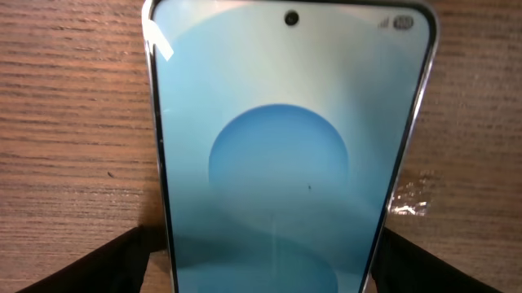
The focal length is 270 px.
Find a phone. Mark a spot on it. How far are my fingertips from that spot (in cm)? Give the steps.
Where the fingertips would meet: pixel (258, 240), depth ≈ 9.5 cm
Phone: pixel (289, 78), depth ≈ 6.8 cm
Forward = object depth - fingertip depth = 6.8 - 9.5 = -2.7 cm
Right of the fingertips ≈ 0.8 cm
Down from the fingertips ≈ -5.1 cm
Total distance = √(forward² + right² + down²) = √((-2.7)² + 0.8² + (-5.1)²) = 5.8 cm
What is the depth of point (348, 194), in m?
0.080
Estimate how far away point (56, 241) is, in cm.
9.9
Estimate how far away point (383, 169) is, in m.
0.078
